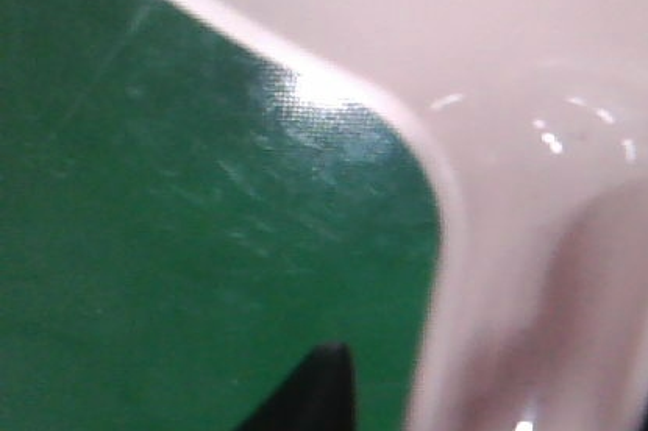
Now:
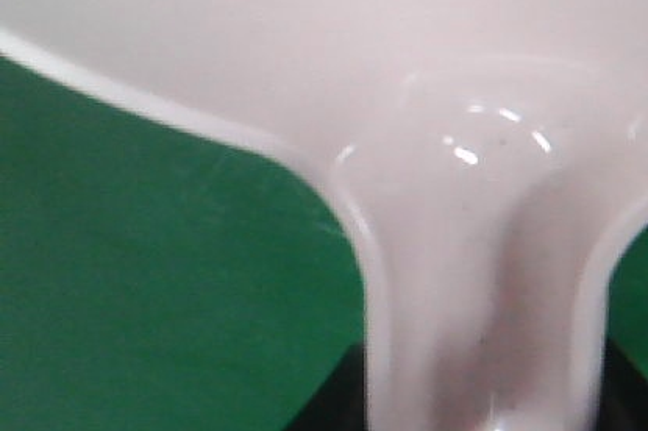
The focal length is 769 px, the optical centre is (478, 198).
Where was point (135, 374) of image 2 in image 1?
out of view
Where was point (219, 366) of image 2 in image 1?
[53, 337]
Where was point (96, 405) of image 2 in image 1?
out of view
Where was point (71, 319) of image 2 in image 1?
out of view
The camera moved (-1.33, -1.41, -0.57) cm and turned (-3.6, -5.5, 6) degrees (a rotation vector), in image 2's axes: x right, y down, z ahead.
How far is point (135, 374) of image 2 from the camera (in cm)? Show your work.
Same point in image 1: out of view, so can't triangulate
Depth: about 22.9 cm
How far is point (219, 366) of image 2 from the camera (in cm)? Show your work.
Same point in image 1: (53, 337)
Lens distortion: small
Without the rotation = (53, 337) rotated by (3.6, 5.5, -6) degrees = (162, 320)
Shift in x = 162 - 219 = -57 px
Pixels from centre = 162 - 478 = -316 px
Depth = (focal length * move right - pixels from centre * move ahead) / shift = (769 * (-1.33) - (-316) * (-0.57)) / (-57) = (-1022.77 - 180.12) / (-57) = -1202.89 / (-57) = 21.1 cm
